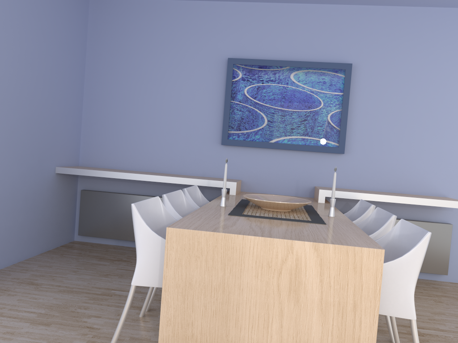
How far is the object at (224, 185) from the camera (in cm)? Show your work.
Edges: (226, 158), (222, 206)
True size ≈ 34.5 cm
Size in pixels = √((226 - 222)² + (206 - 158)²) = 48 px
Focal length ≈ 400 px
Depth = focal length · true size / size in pixels = 400 · 34.5 / 48 = 287.5 cm
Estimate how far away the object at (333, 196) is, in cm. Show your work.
Edges: (335, 167), (331, 217)
True size ≈ 34.5 cm
Size in pixels = √((335 - 331)² + (217 - 167)²) = 50 px
Depth = focal length · true size / size in pixels = 400 · 34.5 / 50 = 276.0 cm
